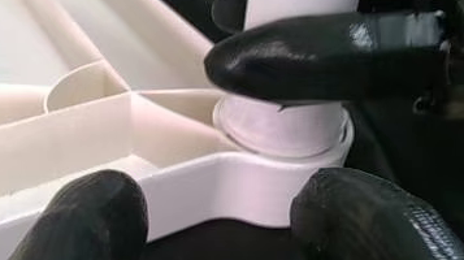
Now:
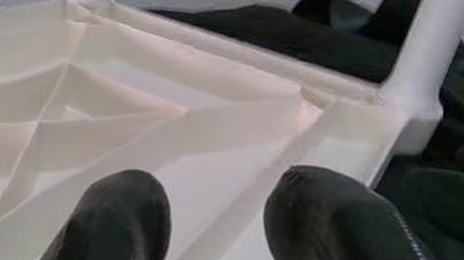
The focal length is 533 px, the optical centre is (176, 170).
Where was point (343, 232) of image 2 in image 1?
on the gripper
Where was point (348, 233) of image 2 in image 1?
on the gripper
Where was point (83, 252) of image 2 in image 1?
on the gripper
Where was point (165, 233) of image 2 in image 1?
on the gripper
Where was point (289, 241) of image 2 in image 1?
on the gripper
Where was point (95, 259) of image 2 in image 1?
on the gripper
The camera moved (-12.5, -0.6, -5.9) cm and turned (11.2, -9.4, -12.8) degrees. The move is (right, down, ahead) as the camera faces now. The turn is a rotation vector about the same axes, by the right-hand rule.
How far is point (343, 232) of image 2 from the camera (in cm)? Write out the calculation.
Match in image 1: it moves with the camera, so can't triangulate
Estimated depth ≈ 7.2 cm
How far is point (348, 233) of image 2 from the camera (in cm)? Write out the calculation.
Match in image 1: it moves with the camera, so can't triangulate
Estimated depth ≈ 7.1 cm
